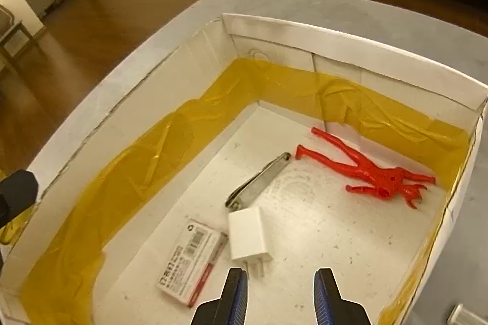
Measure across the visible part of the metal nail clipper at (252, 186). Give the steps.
Actual span: about 7.8 cm
Endpoints: (228, 211), (287, 152)
Span in the image = sqrt((287 - 228)^2 + (211 - 152)^2) = 83 px
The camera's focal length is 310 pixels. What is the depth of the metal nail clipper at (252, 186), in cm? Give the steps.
Depth = focal length * actual span / span in the image = 310 * 7.8 / 83 = 29.1 cm
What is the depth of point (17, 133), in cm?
154.6
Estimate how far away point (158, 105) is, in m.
0.23
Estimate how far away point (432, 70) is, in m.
0.15
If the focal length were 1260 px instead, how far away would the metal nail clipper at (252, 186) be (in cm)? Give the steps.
Depth = focal length * actual span / span in the image = 1260 * 7.8 / 83 = 118.4 cm
